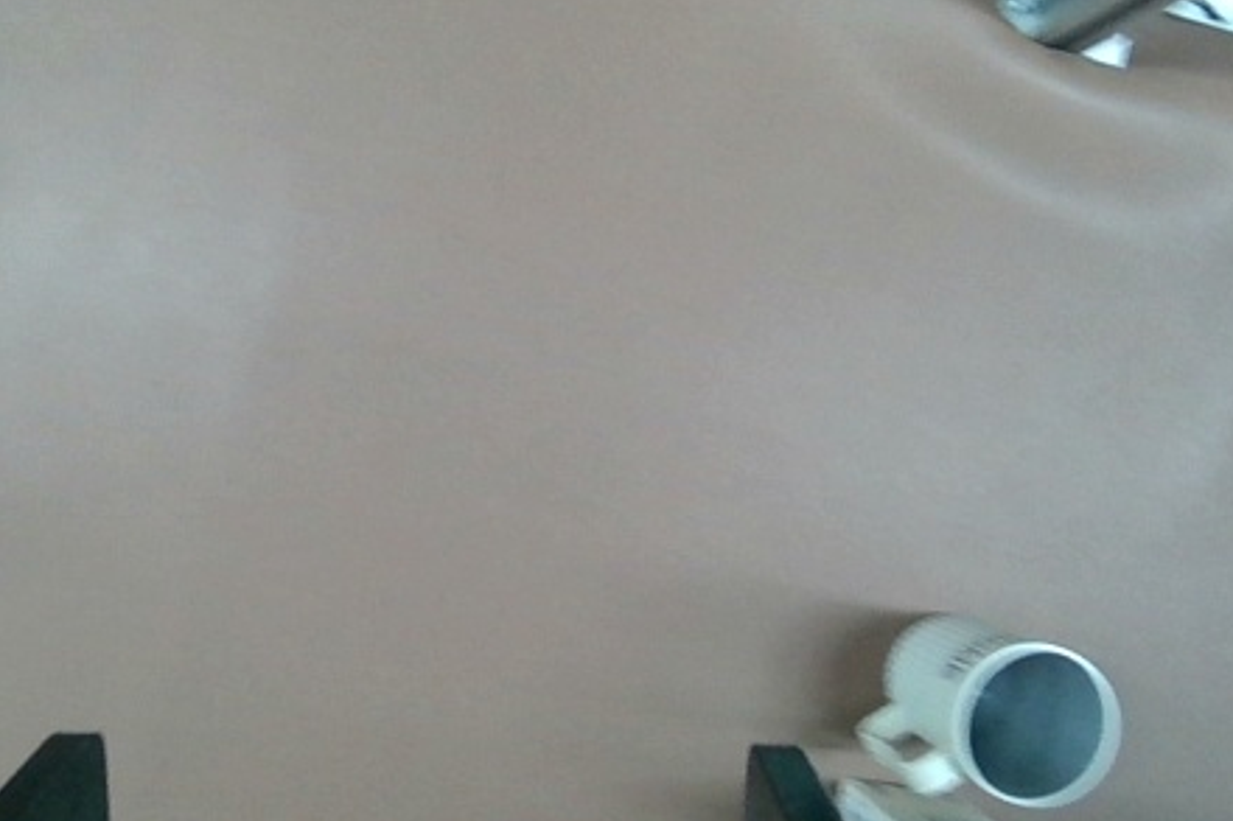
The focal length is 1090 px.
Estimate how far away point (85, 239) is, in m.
0.626
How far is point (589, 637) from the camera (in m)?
0.635
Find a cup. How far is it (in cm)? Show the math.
Pixel: (1001, 710)
Edges: (975, 779), (1019, 637)
Span in pixels = √((1019 - 975)² + (779 - 637)²) = 149 px
True span ≈ 7.8 cm
Distance from the camera = focal length · true span / span in pixels = 1090 · 7.8 / 149 = 57.1 cm
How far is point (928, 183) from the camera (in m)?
0.648
